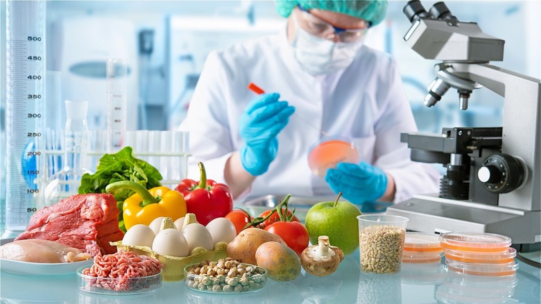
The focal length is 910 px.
Operator: Say the depth of the blue latex glove at [262, 131]. [m]
Robot: 1.81
Operator: What's the distance to the clear petri dish at [118, 284] from the camera position in m?
Robot: 1.08
Operator: What's the depth to the graduated measuring cylinder at [116, 103] in m?
Robot: 1.51
Operator: Looking at this photo, what's the depth of the yellow bell pepper at [149, 203] in m?
Robot: 1.28
